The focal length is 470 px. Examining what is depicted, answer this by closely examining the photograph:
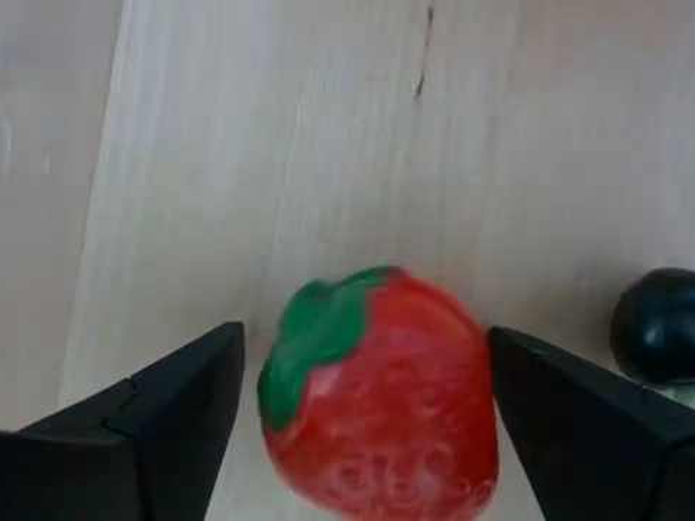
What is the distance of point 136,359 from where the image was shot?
10.8cm

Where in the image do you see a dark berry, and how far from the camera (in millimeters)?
[685, 326], 90 millimeters

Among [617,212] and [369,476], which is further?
[617,212]

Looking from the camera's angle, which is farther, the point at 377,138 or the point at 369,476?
the point at 377,138

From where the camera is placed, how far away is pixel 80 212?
0.353ft

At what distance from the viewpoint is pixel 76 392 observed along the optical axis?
0.109 meters

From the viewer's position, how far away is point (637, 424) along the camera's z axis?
62 mm

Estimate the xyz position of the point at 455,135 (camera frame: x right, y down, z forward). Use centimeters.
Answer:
(2.3, -2.7, 10.4)

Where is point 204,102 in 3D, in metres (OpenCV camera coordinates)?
(-0.033, -0.036, 0.106)

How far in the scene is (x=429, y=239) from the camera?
0.343 feet

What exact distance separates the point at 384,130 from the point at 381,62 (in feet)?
0.049

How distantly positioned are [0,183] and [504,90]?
119mm

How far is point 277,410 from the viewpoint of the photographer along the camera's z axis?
0.282 ft

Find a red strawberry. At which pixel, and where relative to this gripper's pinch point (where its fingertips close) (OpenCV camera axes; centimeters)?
[380,391], offset (0.1, 0.3, -2.8)

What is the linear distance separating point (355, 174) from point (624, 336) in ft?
0.211

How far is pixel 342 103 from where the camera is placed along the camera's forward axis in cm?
10.4

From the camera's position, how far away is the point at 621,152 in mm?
102

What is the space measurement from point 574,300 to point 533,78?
1.91 inches
